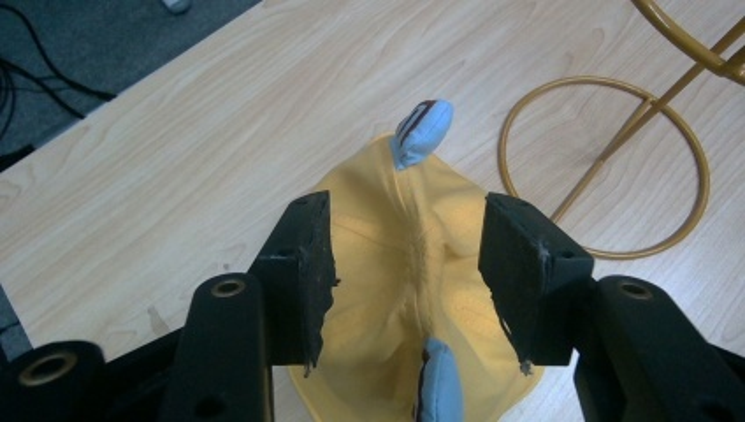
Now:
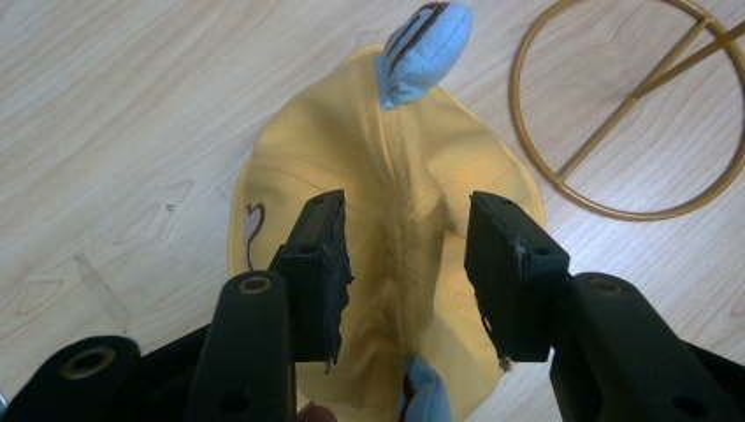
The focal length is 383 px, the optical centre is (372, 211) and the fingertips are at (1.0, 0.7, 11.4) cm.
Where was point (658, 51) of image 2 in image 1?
[615, 124]
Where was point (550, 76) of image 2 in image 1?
[530, 148]
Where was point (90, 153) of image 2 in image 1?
[165, 226]
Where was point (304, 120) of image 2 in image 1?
[341, 182]
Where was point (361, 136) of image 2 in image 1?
[382, 189]
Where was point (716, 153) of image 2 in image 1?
[679, 200]
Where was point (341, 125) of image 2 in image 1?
[367, 185]
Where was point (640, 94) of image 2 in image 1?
[605, 156]
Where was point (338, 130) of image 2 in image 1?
[365, 189]
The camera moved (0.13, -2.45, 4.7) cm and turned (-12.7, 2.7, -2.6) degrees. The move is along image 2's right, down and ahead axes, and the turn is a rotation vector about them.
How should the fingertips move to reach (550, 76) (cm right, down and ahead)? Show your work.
In image 1: (530, 148)
Lens distortion: small
Without the rotation = (530, 148) rotated by (12.7, -2.7, 2.6) degrees = (523, 65)
Parallax in x = 523 - 550 = -27 px
Pixels from centre = 523 - 372 = 151 px
Depth = (focal length * move right - pixels from centre * move ahead) / parallax = (383 * 0.13 - 151 * 4.7) / (-27) = (49.79 - 709.7) / (-27) = -659.91 / (-27) = 24.4 cm
Right of the camera ~ 11.5 cm
Down from the camera ~ -8.7 cm
Offset = (right, down, depth) - fingertips = (11.5, -8.7, 24.4) - (1.0, 0.7, 11.4) = (10.5, -9.4, 13.0) cm
Between the fingers? no
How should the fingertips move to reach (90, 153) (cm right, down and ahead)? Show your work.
In image 1: (165, 226)
Lens distortion: small
Without the rotation = (165, 226) rotated by (12.7, -2.7, 2.6) degrees = (138, 129)
Parallax in x = 138 - 90 = 48 px
Pixels from centre = 138 - 372 = -234 px
Depth = (focal length * move right - pixels from centre * move ahead) / parallax = (383 * 0.13 - (-234) * 4.7) / 48 = (49.79 - (-1099.8)) / 48 = 1149.59 / 48 = 23.9 cm
Right of the camera ~ -17.8 cm
Down from the camera ~ -3.7 cm
Offset = (right, down, depth) - fingertips = (-17.8, -3.7, 23.9) - (1.0, 0.7, 11.4) = (-18.8, -4.4, 12.5) cm
Between the fingers? no
